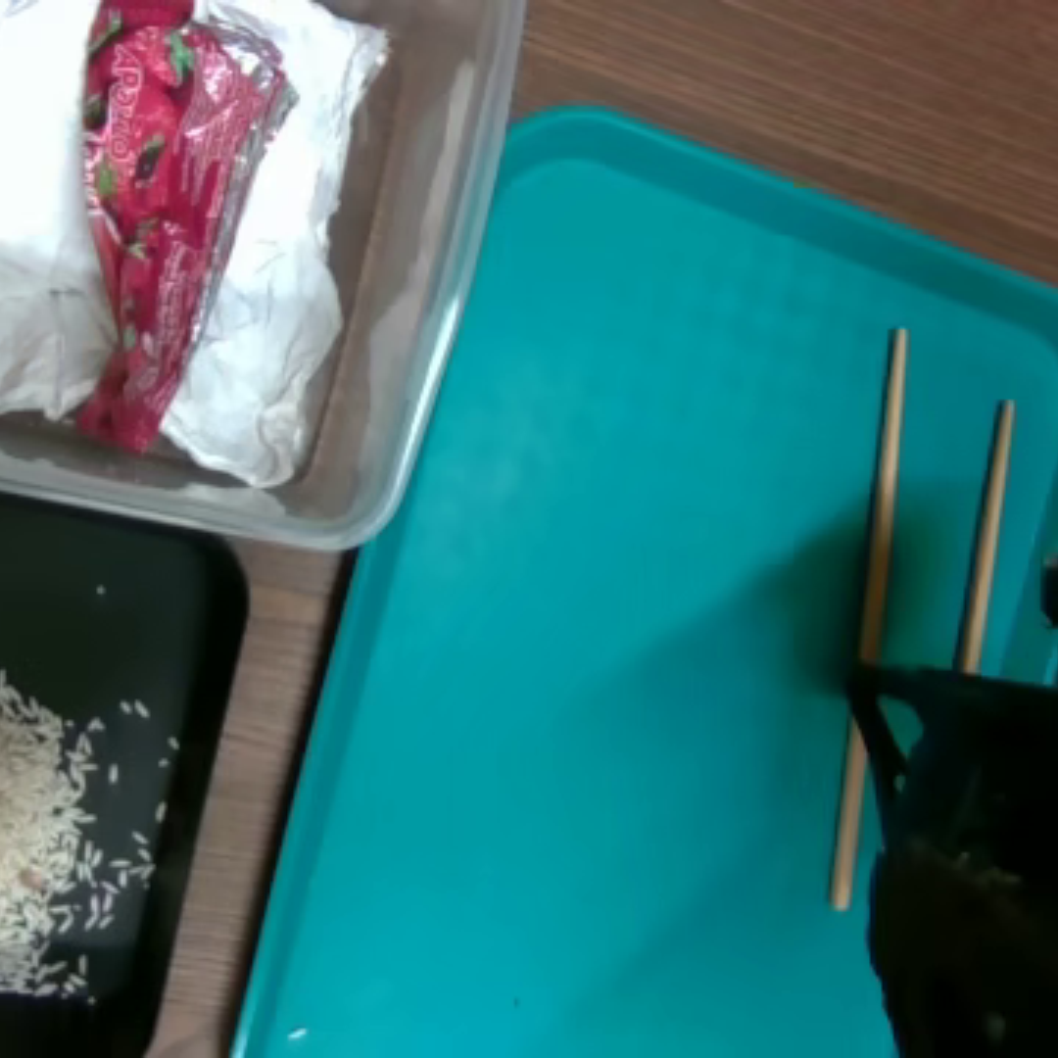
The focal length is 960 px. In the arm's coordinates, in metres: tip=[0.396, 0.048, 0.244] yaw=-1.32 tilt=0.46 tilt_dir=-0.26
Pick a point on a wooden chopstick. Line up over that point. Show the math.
Wooden chopstick: pixel (897, 357)
Where the gripper would land: (247, 588)
Gap right in the picture ≈ 0.261 m
Gap up in the picture ≈ 0.091 m
Picture right, in the arm's axes = (cos(yaw), sin(yaw)) = (cos(-1.32), sin(-1.32)) = (0.248, -0.969)
Picture up, in the arm's axes = (-sin(yaw), cos(yaw)) = (0.969, 0.248)
Move = gap right * picture right + gap up * picture up = 0.261 * (0.248, -0.969) + 0.091 * (0.969, 0.248) = (0.153, -0.230) m
Target = tip + move = (0.396, 0.048) + (0.153, -0.230) = (0.549, -0.182) m
Length of the move = sqrt(0.153^2 + (-0.230)^2) = 0.276 m
Lined up before moving (within 0.02 m)? 0.276 >= 0.02, so no
